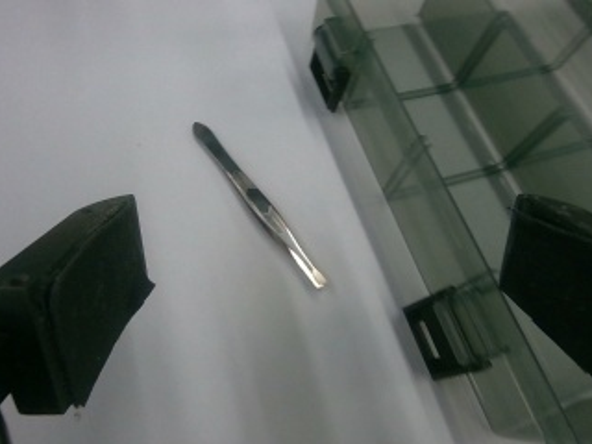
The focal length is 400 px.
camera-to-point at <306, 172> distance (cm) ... 17.0
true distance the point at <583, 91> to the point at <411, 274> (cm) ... 14.1
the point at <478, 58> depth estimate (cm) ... 18.2
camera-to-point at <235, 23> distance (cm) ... 20.1
